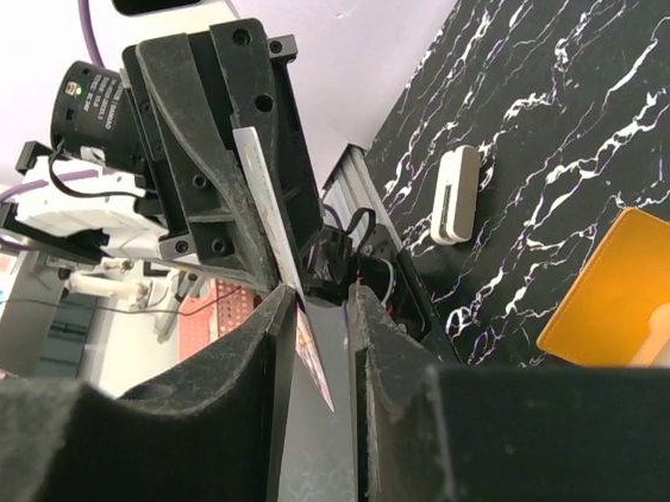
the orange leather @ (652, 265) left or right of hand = right
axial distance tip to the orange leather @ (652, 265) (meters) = 0.10
